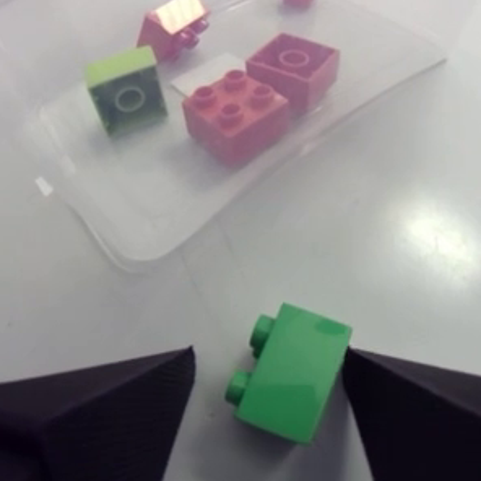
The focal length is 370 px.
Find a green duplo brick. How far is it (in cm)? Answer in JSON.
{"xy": [291, 377], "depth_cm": 8.4}
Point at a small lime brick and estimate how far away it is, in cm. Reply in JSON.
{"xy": [124, 90], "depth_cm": 13.7}
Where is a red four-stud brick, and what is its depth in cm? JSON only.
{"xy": [236, 112], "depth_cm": 13.3}
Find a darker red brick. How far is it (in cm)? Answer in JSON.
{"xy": [294, 62], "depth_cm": 14.6}
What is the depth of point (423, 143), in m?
0.157
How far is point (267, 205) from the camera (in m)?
0.141
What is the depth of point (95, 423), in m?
0.052
